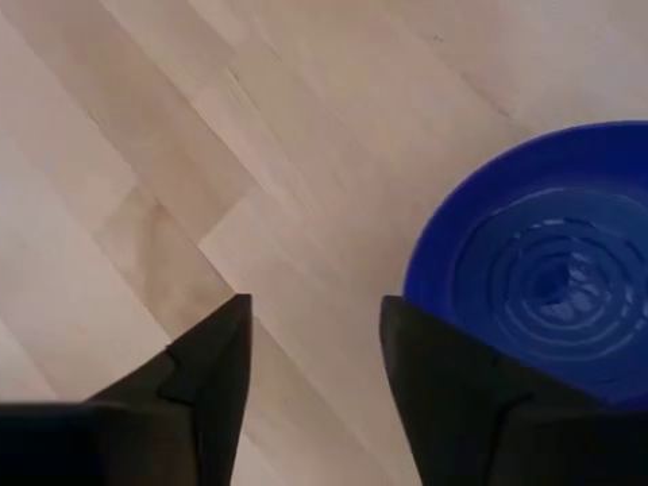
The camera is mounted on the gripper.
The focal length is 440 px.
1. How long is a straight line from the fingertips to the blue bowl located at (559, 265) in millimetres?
122
